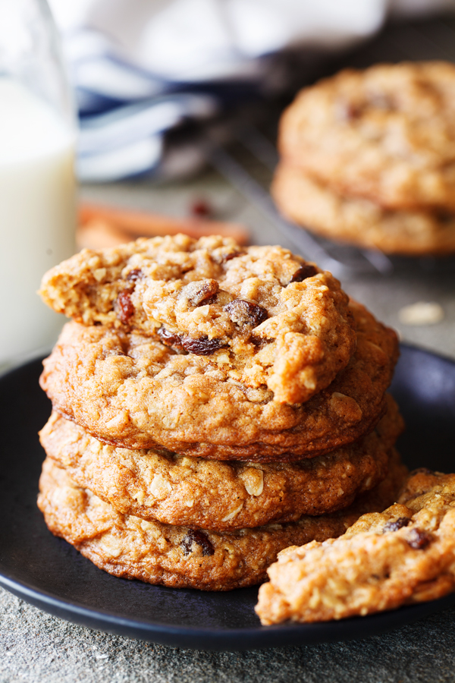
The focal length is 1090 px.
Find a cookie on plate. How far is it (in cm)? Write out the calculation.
Position in the image: (183, 542)
Opposite edges: (47, 524), (384, 506)
Apparent span = √((384 - 47)² + (524 - 506)²) = 337 px
Physical span ≈ 7.8 cm
Distance from the camera = focal length × physical span / apparent span = 1090 × 7.8 / 337 = 25.2 cm
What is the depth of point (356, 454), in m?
0.260
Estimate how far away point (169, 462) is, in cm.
24.7
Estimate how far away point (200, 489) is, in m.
0.242
